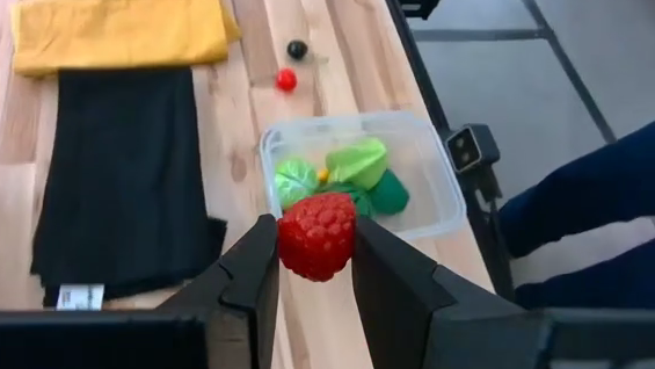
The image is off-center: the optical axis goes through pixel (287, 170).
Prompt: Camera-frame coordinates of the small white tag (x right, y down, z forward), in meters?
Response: -0.176, 0.110, 0.323

